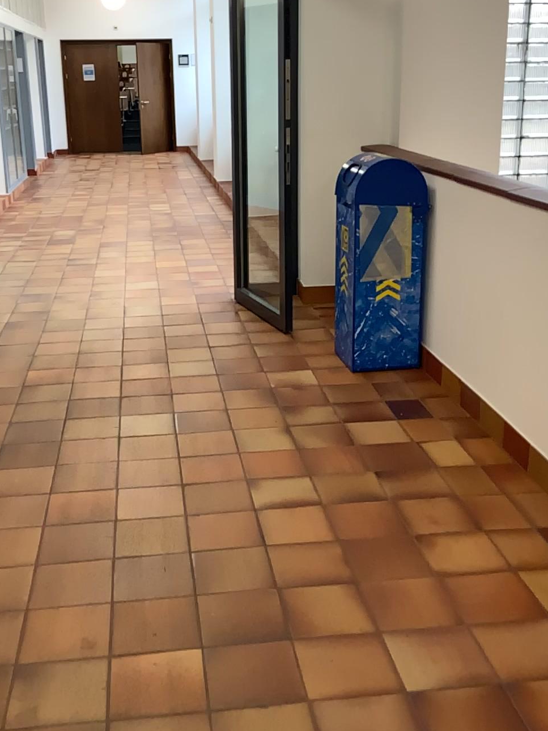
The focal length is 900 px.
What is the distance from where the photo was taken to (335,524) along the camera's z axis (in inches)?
123

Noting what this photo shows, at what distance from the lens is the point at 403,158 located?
14.9 feet

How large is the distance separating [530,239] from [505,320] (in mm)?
418

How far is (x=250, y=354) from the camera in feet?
16.1

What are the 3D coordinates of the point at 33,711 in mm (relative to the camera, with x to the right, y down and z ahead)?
(-591, 848, 2241)

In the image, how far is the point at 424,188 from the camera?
14.4 feet

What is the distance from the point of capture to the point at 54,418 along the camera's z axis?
402 centimetres

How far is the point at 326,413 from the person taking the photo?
4124 mm

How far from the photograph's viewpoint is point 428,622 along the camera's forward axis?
8.50 ft

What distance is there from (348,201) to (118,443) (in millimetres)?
1768

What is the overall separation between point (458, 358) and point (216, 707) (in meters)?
2.44

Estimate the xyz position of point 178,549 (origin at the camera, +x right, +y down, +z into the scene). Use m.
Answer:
(-0.31, 0.60, 2.97)

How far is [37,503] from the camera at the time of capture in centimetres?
327

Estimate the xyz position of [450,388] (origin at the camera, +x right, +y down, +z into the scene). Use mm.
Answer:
(842, 108, 4367)

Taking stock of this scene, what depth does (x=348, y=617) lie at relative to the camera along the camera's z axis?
2.61 m

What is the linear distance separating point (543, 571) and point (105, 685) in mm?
1368
